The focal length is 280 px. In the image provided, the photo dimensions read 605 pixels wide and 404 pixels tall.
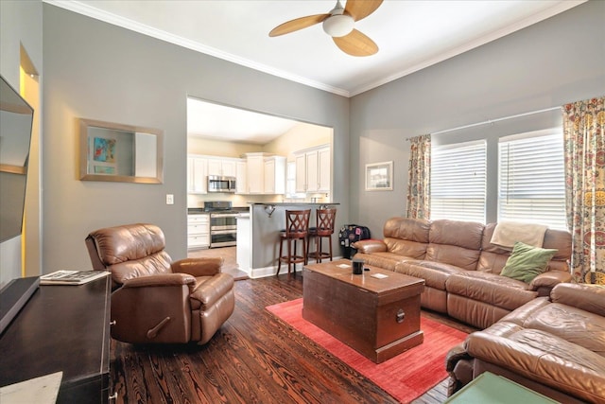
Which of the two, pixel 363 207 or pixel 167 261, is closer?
pixel 167 261

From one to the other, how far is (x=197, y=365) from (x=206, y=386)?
27 centimetres

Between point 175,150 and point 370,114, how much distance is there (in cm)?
343

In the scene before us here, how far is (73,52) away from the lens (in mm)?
2980

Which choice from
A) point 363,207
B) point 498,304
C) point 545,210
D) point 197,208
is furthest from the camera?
point 197,208

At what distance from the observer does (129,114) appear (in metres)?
3.31

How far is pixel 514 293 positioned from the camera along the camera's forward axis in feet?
8.17

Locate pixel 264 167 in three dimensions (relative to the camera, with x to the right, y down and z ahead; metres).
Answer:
(-1.12, -0.99, 8.17)

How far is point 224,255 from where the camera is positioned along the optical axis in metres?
6.21

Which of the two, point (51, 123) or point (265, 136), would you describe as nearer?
point (51, 123)

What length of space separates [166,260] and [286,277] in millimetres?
2046

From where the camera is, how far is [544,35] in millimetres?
3193

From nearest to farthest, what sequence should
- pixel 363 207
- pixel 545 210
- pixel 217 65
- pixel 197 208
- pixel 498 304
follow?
pixel 498 304 < pixel 545 210 < pixel 217 65 < pixel 363 207 < pixel 197 208

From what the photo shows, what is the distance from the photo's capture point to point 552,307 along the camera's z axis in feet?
6.66

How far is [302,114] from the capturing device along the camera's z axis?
4863 mm

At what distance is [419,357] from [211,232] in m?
6.01

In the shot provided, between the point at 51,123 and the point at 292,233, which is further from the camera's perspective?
the point at 292,233

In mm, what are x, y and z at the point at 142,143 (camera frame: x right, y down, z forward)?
(-1931, -706, 3379)

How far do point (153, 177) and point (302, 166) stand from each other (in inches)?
163

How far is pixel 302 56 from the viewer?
4.11 m

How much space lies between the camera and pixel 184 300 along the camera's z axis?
2168mm

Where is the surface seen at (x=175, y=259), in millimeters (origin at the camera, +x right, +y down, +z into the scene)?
(-1630, 739, 3596)

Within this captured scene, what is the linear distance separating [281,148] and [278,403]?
279 inches
